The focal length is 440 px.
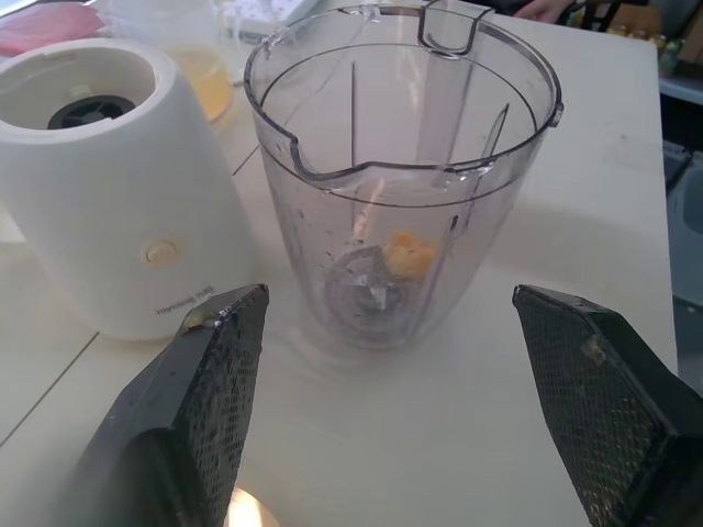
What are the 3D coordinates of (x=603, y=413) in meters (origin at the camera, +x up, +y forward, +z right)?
(-0.024, 0.066, 0.040)

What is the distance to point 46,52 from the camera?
0.767 ft

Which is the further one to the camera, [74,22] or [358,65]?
[74,22]

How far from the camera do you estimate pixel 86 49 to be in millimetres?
237

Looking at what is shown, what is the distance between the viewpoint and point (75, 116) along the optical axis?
0.754ft

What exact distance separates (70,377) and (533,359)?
29.1 cm

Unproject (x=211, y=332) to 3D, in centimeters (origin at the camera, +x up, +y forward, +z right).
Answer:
(-1.1, 7.0, -2.2)

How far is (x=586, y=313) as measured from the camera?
7.3 centimetres

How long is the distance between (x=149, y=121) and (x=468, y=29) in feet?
0.518

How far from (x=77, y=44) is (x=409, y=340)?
0.868 ft

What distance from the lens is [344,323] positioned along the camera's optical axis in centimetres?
25.7

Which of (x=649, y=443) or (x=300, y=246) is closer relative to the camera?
(x=649, y=443)

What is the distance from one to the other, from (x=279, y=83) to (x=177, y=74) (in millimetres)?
68

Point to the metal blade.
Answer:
(357, 290)

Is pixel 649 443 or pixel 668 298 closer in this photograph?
pixel 649 443

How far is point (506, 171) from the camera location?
14.3 centimetres

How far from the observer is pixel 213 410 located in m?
0.065

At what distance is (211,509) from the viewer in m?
0.065
